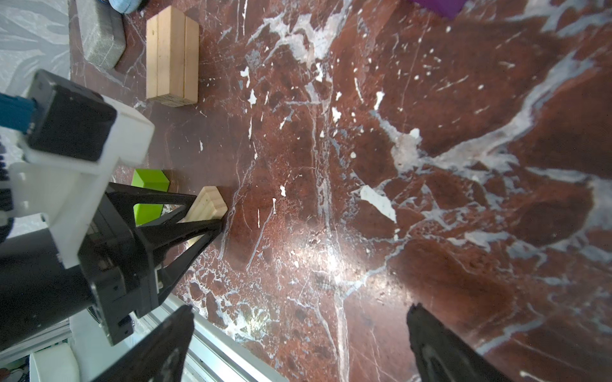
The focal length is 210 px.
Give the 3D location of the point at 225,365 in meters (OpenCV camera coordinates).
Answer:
(-0.075, 0.170, 0.225)

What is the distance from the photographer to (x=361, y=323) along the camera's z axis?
14.4 cm

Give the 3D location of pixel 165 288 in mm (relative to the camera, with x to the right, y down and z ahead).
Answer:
(-108, 74, 177)

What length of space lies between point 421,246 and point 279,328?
13.2cm

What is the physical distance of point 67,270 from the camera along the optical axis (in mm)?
129

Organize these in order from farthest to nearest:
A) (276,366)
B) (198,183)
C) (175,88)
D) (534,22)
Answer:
(198,183) → (175,88) → (276,366) → (534,22)

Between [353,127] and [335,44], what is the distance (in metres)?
0.06

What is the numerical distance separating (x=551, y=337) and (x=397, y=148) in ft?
0.35

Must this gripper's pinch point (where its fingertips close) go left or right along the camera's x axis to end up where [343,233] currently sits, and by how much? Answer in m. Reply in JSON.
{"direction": "right", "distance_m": 0.032}

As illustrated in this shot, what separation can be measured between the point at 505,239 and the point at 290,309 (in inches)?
5.76

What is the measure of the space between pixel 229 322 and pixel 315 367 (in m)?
0.10

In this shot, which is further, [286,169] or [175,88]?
[175,88]

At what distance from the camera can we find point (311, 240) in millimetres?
163

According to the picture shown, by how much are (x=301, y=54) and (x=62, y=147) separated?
15.0 centimetres

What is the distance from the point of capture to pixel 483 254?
10.8 cm

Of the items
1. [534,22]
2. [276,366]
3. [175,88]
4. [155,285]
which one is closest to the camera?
[534,22]

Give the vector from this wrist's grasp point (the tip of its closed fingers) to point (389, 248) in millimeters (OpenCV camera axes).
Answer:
(58, -18, 38)

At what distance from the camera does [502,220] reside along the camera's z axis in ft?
0.34

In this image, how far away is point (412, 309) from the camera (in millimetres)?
90

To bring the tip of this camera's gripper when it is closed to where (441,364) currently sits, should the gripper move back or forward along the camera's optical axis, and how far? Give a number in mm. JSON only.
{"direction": "back", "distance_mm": 22}

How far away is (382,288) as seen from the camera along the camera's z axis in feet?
0.45

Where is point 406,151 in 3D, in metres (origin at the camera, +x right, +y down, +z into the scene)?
(0.063, -0.022, 0.125)

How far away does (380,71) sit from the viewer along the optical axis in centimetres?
13.1

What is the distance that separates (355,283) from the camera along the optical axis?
14.6 centimetres

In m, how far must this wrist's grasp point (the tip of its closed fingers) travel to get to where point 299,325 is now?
0.09

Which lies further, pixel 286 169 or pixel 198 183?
pixel 198 183
